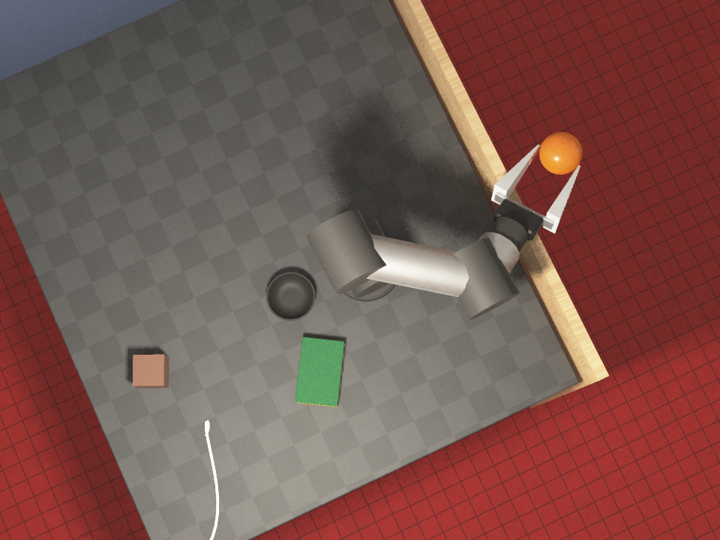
how far between the bowl @ (290, 296) and the sponge @ (319, 372)
(Unit: metres) Answer in JSON.
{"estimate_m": 0.15}
The bowl @ (290, 296) is how far from the camera (metres)? Answer in JSON.
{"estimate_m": 2.17}
How far is the sponge @ (319, 372) from me, looking through this camera (metres)? Answer in JSON.
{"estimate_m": 2.13}
Compute the norm of the vector from the cube @ (150, 371) to pixel (259, 383). (Unit: metres) Answer in JSON.
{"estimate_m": 0.19}
Depth to pixel (571, 427), please. (Unit: metres) Answer in JSON.
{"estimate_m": 2.90}
How far is pixel (616, 513) from where the picture was taken (metres)? Answer in JSON.
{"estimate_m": 2.87}
How far off is pixel (308, 85) from whoever took this picture (metres)? Answer in JSON.
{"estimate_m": 2.24}
